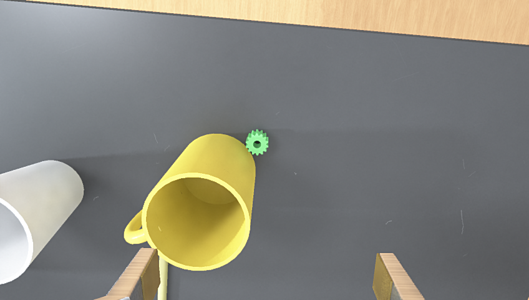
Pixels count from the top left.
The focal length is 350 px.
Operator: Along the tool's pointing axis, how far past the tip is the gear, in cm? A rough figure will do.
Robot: 20 cm
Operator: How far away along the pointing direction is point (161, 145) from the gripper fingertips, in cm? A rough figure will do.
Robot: 21 cm
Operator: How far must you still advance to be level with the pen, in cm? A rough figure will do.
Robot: 19 cm
